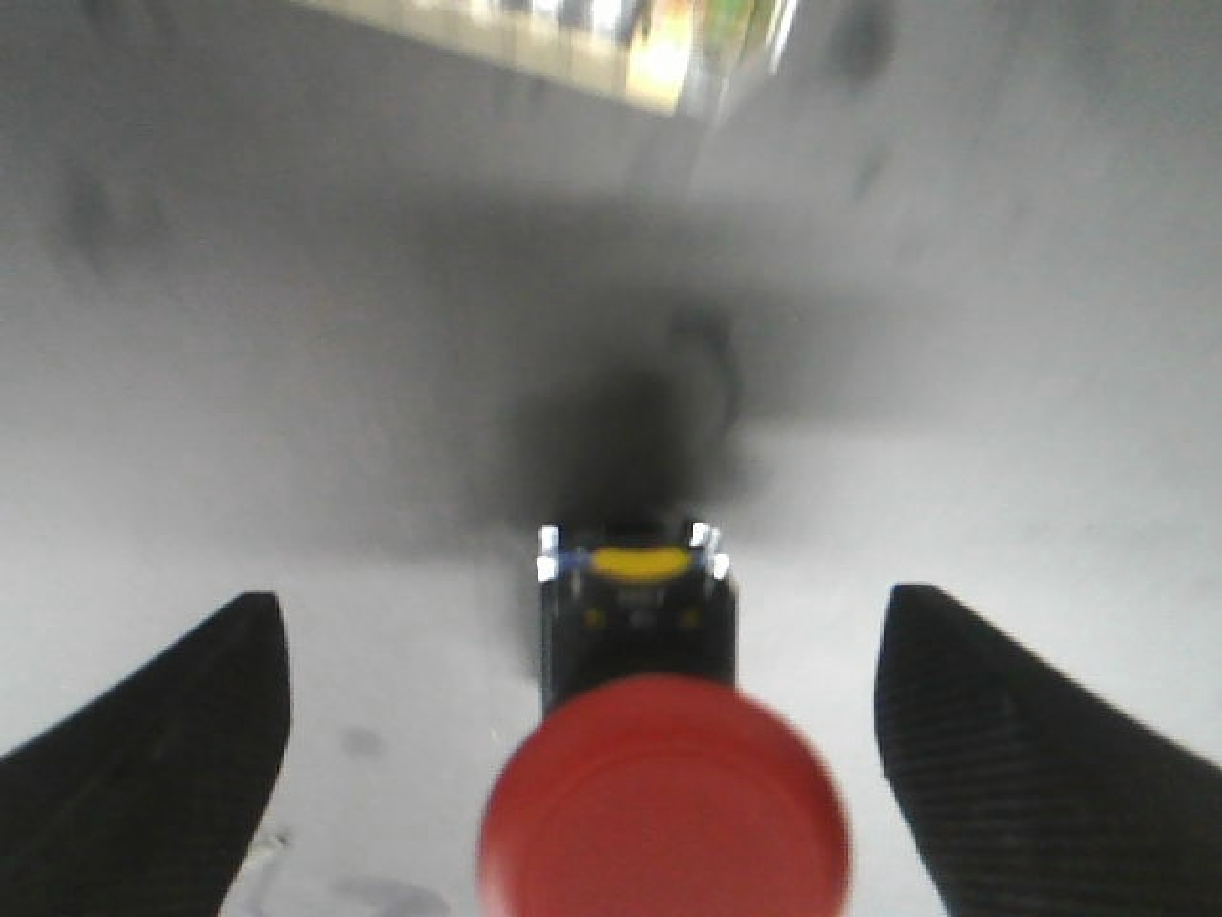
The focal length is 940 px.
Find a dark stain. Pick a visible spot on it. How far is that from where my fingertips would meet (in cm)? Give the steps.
Where the fingertips would meet: at (587, 653), depth ≈ 12.0 cm
Dark stain: at (863, 33), depth ≈ 15.5 cm
Ahead = object depth - fingertip depth = 15.5 - 12.0 = 3.5 cm
Right of the fingertips ≈ 4.5 cm
Down from the fingertips ≈ -9.3 cm
Distance = sqrt(ahead^2 + right^2 + down^2) = sqrt(3.5^2 + 4.5^2 + (-9.3)^2) = 10.9 cm
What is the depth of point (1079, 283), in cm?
16.1
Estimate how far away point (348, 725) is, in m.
0.17
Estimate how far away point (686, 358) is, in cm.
16.1
